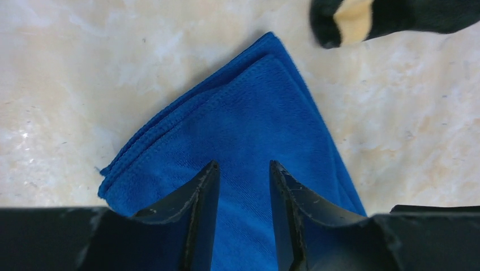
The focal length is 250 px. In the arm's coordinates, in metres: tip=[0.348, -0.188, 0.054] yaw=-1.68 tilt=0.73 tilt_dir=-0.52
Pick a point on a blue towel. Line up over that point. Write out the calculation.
Blue towel: pixel (244, 121)
Spot straight below the gripper: (228, 152)
Offset right in the picture ≈ 0.013 m
Offset up in the picture ≈ 0.023 m
Picture right, in the arm's axes = (cos(yaw), sin(yaw)) = (cos(-1.68), sin(-1.68)) = (-0.109, -0.994)
Picture up, in the arm's axes = (-sin(yaw), cos(yaw)) = (0.994, -0.109)
Move = offset right * picture right + offset up * picture up = 0.013 * (-0.109, -0.994) + 0.023 * (0.994, -0.109) = (0.021, -0.015) m
Target = tip + move = (0.348, -0.188) + (0.021, -0.015) = (0.369, -0.203) m
Length of the move = sqrt(0.021^2 + (-0.015)^2) = 0.026 m
Lined up to begin with (within 0.02 m)? 0.026 >= 0.02, so no
